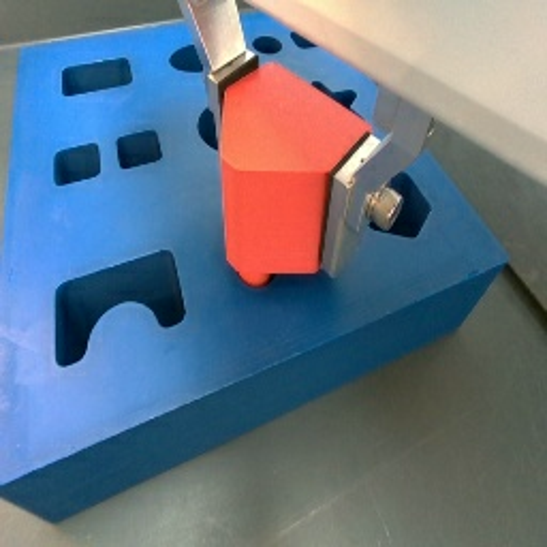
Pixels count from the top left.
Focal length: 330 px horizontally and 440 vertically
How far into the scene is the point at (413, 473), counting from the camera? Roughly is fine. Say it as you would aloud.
sixteen centimetres
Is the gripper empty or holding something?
Holding a red piece
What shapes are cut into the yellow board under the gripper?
The board is blue, not yellow, and its cutouts include rectangles, rounded holes and an arch shape.
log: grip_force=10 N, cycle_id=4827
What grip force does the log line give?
The log line gives a grip force of 10 N.
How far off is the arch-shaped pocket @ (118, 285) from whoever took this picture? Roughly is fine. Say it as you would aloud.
sixteen centimetres
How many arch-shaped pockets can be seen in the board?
There is one arch-shaped pocket.
